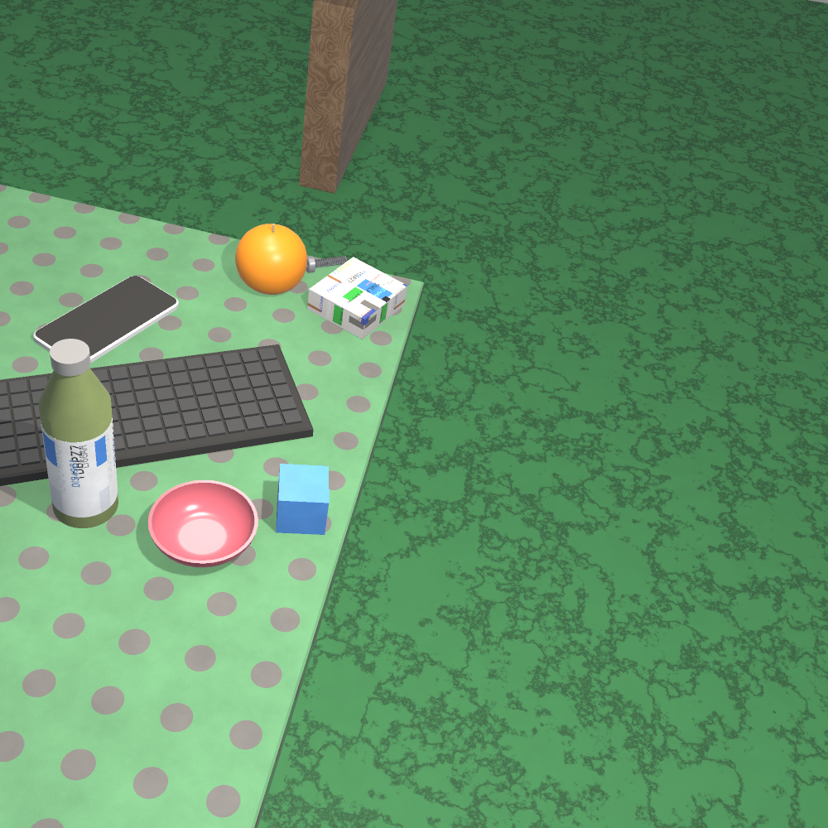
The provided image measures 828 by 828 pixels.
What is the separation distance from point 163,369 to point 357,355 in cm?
20.9

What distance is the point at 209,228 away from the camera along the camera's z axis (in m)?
2.60

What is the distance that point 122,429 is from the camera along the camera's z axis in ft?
3.38

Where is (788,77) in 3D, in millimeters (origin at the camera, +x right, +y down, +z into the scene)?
(1272, -1143, 3678)

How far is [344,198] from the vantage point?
2.77 meters

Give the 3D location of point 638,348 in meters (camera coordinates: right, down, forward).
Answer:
(0.519, -0.152, 2.499)

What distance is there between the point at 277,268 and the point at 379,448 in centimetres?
100.2

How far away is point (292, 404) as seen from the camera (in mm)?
1083

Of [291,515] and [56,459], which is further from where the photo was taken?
[291,515]

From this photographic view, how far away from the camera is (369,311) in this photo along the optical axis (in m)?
1.18

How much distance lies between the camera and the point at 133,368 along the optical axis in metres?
1.09

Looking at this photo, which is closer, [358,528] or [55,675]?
[55,675]

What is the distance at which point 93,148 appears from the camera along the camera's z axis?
2773mm

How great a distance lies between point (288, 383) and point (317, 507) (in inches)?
7.42

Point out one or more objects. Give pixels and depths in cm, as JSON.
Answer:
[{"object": "phone", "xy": [110, 317], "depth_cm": 115.1}, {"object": "bowl", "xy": [203, 523], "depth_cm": 97.5}]

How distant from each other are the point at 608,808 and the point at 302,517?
3.128 ft

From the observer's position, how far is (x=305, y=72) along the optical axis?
10.572ft

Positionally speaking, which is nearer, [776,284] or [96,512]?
[96,512]
